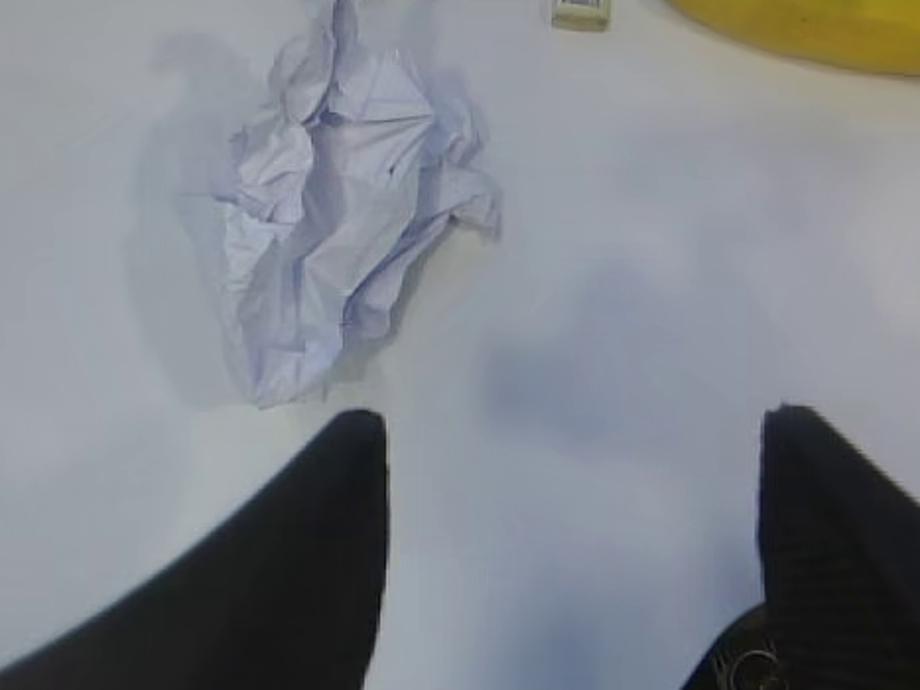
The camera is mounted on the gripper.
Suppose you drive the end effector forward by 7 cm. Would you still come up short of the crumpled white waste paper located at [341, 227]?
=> Yes
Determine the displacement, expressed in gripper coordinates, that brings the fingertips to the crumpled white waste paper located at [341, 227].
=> 7.0 cm left, 3.6 cm down, 17.7 cm forward
